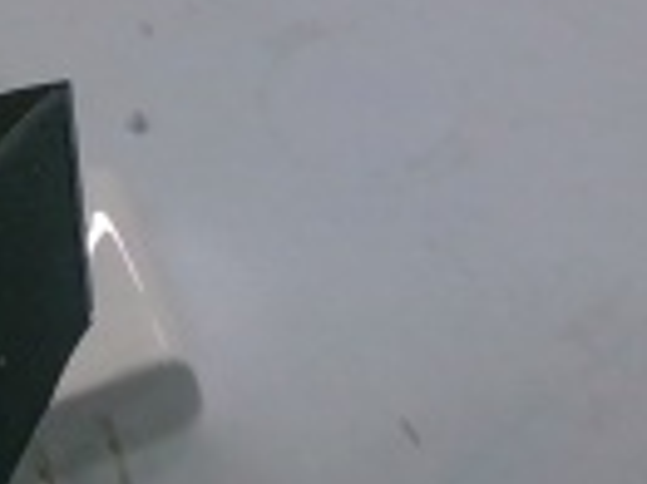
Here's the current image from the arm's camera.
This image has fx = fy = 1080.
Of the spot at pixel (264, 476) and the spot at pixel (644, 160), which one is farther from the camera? the spot at pixel (644, 160)
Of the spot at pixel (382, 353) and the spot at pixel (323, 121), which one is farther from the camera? the spot at pixel (323, 121)
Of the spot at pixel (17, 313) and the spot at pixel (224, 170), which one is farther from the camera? the spot at pixel (224, 170)
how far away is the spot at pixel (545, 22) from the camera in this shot 27.0 cm
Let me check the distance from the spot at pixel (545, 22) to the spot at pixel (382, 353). 10.5 cm
